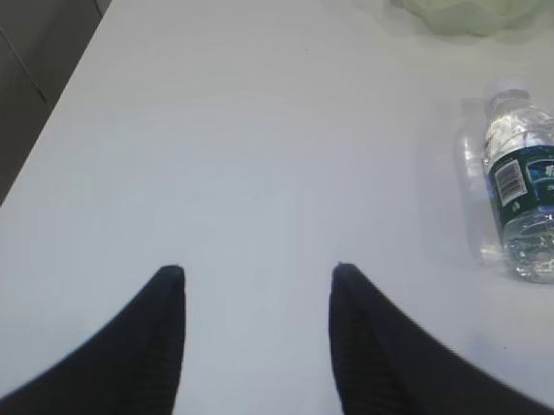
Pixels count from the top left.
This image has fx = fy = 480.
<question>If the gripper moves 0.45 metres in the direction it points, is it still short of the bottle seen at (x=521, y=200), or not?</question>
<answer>No.</answer>
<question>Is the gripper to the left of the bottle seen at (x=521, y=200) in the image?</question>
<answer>Yes.</answer>
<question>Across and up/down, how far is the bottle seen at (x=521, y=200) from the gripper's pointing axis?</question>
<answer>Right 0.186 metres and down 0.065 metres.</answer>
